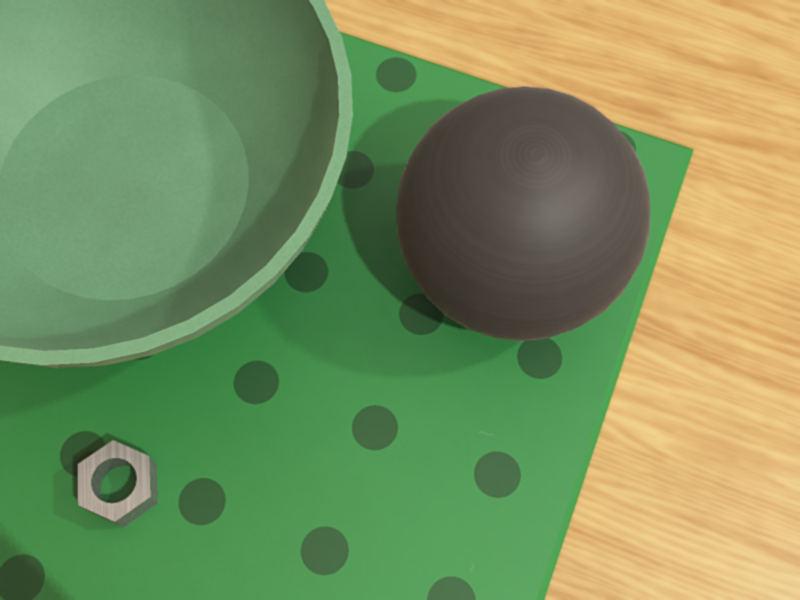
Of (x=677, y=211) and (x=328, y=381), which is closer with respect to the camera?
(x=328, y=381)

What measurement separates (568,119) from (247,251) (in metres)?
0.084

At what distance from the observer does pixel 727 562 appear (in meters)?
0.916

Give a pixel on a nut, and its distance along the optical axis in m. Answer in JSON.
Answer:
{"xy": [96, 475], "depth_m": 0.245}

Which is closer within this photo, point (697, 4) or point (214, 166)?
point (214, 166)

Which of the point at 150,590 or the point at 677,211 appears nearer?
the point at 150,590

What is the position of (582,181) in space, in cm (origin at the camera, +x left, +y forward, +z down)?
(-3.7, 21.7, -2.4)

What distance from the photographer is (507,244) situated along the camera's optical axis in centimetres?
21.7

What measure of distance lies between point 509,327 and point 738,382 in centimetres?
79.6

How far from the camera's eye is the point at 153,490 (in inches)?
9.64

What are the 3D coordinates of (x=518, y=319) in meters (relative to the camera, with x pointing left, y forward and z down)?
(-0.025, 0.228, 0.004)

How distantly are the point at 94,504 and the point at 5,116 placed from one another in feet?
0.343

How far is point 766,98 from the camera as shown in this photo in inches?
42.40

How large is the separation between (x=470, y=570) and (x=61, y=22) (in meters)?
0.171

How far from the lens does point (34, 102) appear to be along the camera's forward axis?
0.918 feet

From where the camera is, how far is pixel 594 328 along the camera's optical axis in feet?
0.866

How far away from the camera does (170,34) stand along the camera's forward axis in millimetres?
280

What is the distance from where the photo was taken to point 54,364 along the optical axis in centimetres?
21.7
